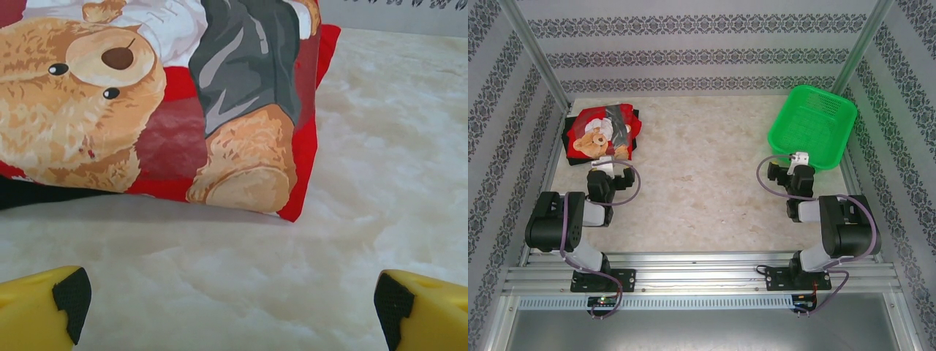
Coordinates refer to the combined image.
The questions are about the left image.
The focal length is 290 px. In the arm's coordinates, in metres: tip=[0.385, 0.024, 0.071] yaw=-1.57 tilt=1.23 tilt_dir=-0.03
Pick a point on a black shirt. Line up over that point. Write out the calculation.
Black shirt: at (30, 194)
Spot straight below the gripper: (219, 336)
Gap right in the picture ≈ -0.121 m
Gap up in the picture ≈ 0.074 m
Picture right, in the arm's axes = (cos(yaw), sin(yaw)) = (cos(-1.57), sin(-1.57)) = (0.001, -1.000)
Picture up, in the arm's axes = (-sin(yaw), cos(yaw)) = (1.000, 0.001)
Move = gap right × picture right + gap up × picture up = -0.121 × (0.001, -1.000) + 0.074 × (1.000, 0.001) = (0.074, 0.121) m
Target = tip + move = (0.385, 0.024) + (0.074, 0.121) = (0.459, 0.145) m
Length of the move = √(0.074² + 0.121²) = 0.142 m
Lined up before the move (within 0.02 m)? 0.142 ≥ 0.02, so no
